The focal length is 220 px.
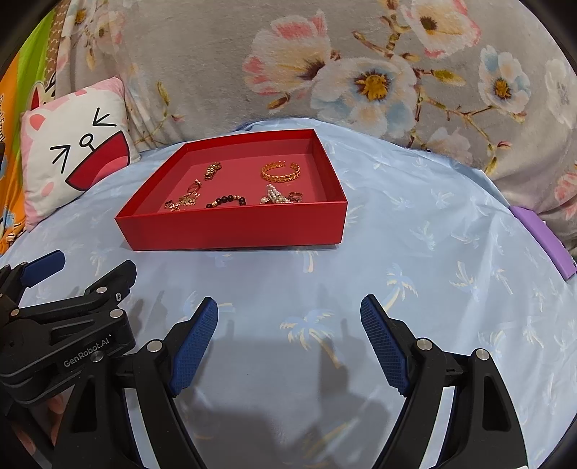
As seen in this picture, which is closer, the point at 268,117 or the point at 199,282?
the point at 199,282

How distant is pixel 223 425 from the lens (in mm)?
97

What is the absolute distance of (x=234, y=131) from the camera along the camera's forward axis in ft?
1.554

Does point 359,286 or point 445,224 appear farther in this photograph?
point 445,224

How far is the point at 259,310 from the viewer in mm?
168

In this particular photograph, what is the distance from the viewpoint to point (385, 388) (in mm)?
116

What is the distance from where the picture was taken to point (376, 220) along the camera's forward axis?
26.6cm

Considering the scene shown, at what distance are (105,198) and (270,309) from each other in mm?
404

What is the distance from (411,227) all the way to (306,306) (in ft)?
0.600

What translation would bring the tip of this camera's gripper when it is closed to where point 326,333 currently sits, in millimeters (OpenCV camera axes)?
(26, 30, 24)

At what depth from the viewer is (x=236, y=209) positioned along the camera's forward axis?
185mm

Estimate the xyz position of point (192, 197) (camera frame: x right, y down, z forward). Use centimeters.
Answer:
(-13.9, -6.4, 29.4)

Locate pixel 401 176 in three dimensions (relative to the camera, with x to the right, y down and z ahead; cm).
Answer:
(18.7, -11.0, 32.9)

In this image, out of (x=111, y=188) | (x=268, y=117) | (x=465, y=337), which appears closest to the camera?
(x=465, y=337)

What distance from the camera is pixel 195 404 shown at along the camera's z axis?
4.15 inches

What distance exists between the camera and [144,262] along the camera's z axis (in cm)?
20.2

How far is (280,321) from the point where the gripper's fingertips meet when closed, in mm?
41

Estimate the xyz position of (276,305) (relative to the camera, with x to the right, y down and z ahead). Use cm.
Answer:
(-1.1, 5.0, 17.3)

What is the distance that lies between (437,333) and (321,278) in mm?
117

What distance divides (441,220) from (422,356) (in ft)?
0.926

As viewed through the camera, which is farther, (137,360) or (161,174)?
(161,174)

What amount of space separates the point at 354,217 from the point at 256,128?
311mm

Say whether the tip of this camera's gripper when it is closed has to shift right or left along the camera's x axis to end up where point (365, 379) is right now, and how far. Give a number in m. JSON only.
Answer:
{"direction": "right", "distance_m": 0.049}

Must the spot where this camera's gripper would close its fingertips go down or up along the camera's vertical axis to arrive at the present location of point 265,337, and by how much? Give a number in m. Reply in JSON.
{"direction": "down", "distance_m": 0.032}

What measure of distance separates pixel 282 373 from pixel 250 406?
0.103ft

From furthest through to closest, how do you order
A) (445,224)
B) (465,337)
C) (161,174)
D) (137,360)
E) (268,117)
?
(268,117) → (161,174) → (445,224) → (465,337) → (137,360)

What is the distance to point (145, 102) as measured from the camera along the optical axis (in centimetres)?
41.1
